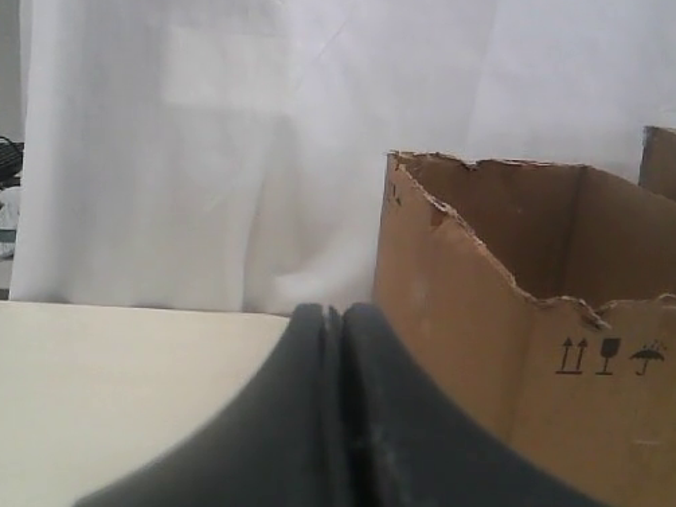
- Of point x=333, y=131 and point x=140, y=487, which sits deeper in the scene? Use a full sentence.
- Between point x=333, y=131 and point x=140, y=487, the one lying at greater depth is point x=333, y=131.
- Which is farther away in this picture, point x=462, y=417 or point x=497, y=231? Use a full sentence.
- Of point x=462, y=417 and point x=497, y=231, the one with the larger depth is point x=497, y=231.
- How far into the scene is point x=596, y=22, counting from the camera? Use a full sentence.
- Point x=596, y=22 has a depth from the camera of 25.8in.
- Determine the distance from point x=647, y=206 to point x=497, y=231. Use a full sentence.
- Taking depth into account, point x=647, y=206 and point x=497, y=231 are 6.1in apart.
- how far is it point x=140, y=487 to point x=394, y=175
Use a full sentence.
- The distance of point x=140, y=487 from point x=394, y=175 is about 23.3in.
